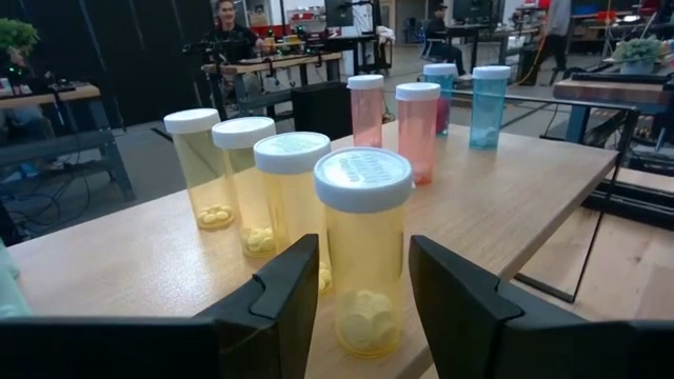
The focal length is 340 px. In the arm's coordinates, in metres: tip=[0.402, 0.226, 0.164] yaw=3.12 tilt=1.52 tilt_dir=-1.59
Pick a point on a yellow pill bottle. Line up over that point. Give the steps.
Yellow pill bottle: pixel (362, 253)
Going straight down, the gripper lands at: (370, 251)
Gap right in the image ≈ -0.004 m
Gap up in the image ≈ -0.017 m
Image right, in the arm's axes = (cos(yaw), sin(yaw)) = (cos(3.12), sin(3.12)) = (-1.000, 0.022)
Image up, in the arm's axes = (-sin(yaw), cos(yaw)) = (-0.022, -1.000)
Move = gap right × image right + gap up × image up = -0.004 × (-1.000, 0.022) + (-0.017) × (-0.022, -1.000) = (0.004, 0.017) m
Goal = tip + move = (0.402, 0.226) + (0.004, 0.017) = (0.406, 0.243) m
Distance to move = √(0.004² + 0.017²) = 0.017 m
Lined up already (within 0.02 m)? 0.017 < 0.02, so yes
